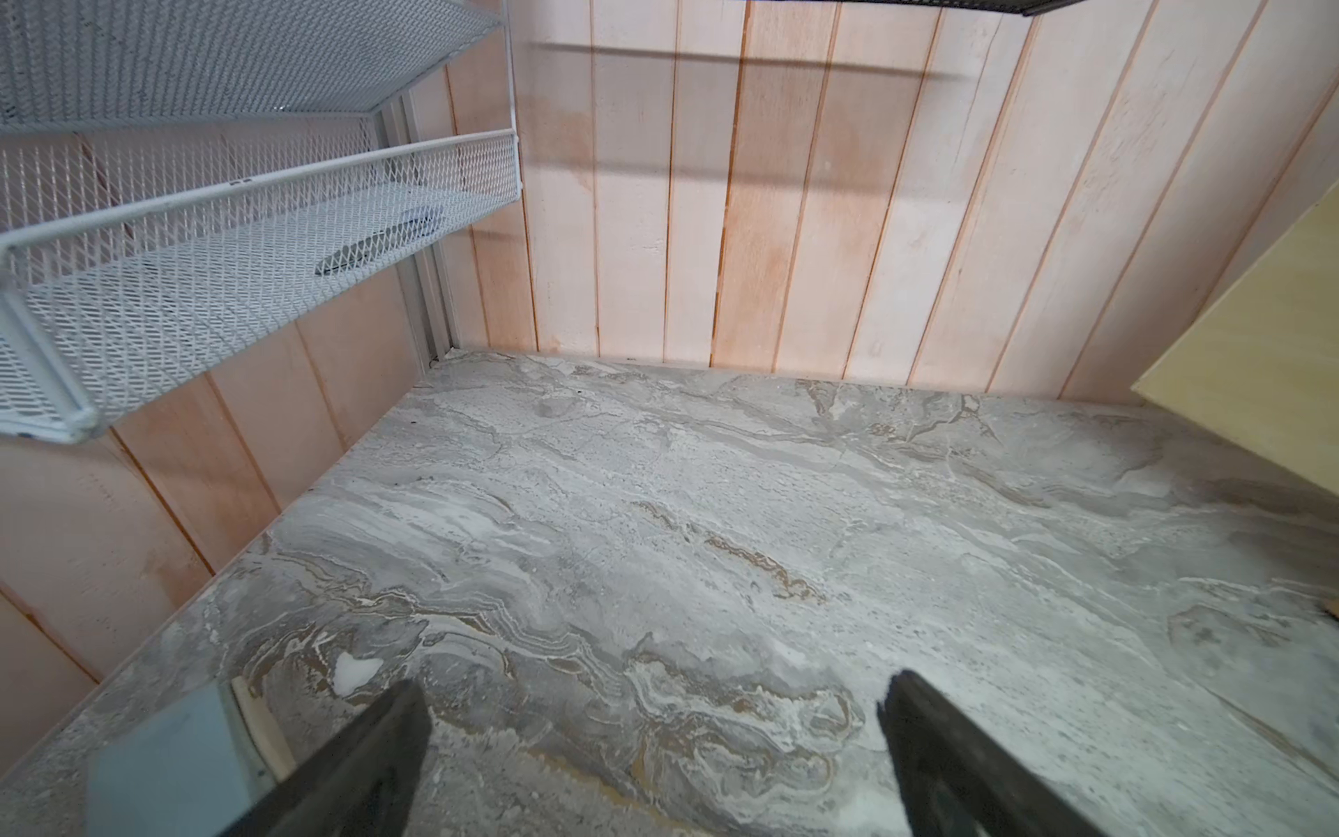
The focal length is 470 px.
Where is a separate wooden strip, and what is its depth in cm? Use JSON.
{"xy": [881, 47], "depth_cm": 33.9}
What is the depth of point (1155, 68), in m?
0.332
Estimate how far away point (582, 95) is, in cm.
37.1
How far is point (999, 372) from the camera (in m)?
0.449
